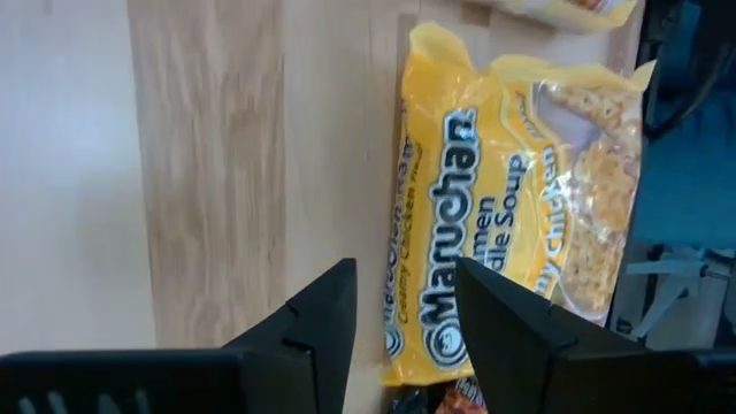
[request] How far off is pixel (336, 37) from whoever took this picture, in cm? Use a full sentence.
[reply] The camera is separated from pixel (336, 37) by 14.3 cm.
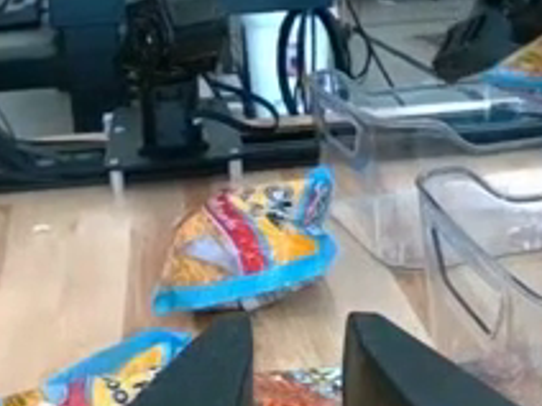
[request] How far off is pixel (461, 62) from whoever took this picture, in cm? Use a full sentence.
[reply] The camera is separated from pixel (461, 62) by 57.3 cm.
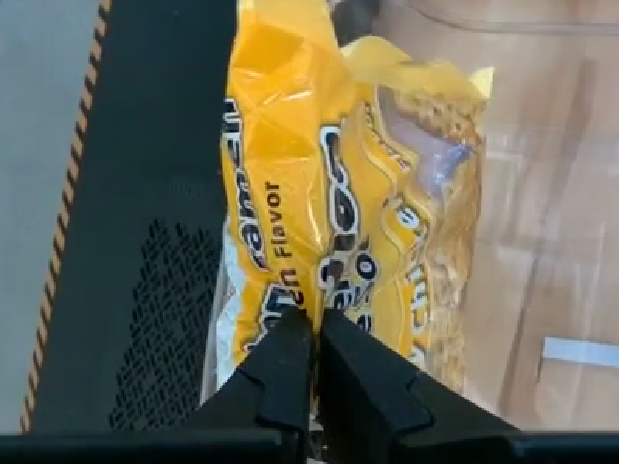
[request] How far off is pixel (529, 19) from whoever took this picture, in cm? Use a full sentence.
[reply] The camera is separated from pixel (529, 19) by 25.1 cm.
